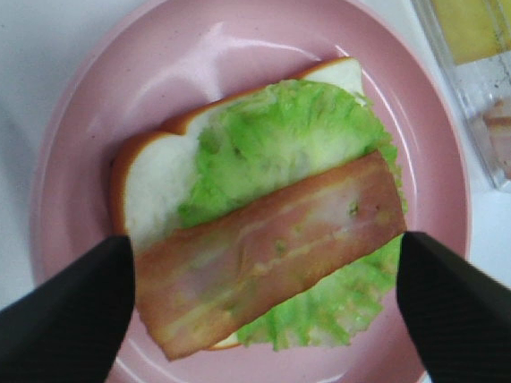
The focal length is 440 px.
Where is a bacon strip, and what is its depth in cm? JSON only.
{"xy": [217, 275], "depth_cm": 16.7}
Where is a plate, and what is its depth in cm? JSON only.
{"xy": [217, 36], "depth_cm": 19.7}
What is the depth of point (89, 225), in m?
0.168
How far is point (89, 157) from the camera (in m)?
0.169
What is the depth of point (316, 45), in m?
0.220
